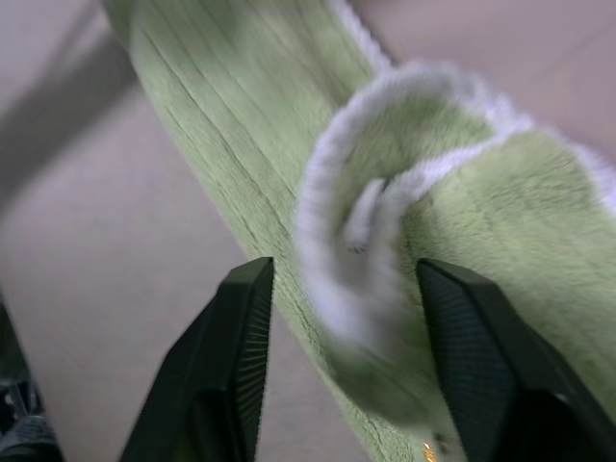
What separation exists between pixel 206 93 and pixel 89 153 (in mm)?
95

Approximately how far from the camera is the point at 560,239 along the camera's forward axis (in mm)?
95

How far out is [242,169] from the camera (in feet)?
0.518

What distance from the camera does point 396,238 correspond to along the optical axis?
107 millimetres

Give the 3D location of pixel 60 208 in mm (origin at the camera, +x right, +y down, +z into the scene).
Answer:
(-142, -14, 220)

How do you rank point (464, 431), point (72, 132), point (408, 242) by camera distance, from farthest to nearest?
point (72, 132), point (408, 242), point (464, 431)

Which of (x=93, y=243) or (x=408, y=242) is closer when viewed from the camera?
(x=408, y=242)

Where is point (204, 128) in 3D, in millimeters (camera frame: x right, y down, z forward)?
(-45, -47, 174)

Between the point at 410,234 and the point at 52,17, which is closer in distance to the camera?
the point at 410,234

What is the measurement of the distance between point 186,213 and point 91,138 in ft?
0.292

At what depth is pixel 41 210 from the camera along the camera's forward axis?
0.735ft

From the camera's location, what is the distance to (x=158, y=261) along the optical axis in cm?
19.1

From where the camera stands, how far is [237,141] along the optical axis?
16.2 centimetres

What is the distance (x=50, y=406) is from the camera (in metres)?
0.195

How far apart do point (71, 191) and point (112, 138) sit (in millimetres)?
39

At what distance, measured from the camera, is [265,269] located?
85 mm

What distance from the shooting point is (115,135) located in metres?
0.218

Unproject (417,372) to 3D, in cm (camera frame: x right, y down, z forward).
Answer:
(2.6, 3.2, 8.6)

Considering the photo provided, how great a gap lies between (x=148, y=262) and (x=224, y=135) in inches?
3.07

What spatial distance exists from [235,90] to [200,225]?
6.5cm

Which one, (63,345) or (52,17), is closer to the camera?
(63,345)

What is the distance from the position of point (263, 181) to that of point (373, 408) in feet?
0.300

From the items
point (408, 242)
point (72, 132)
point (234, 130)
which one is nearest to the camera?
point (408, 242)
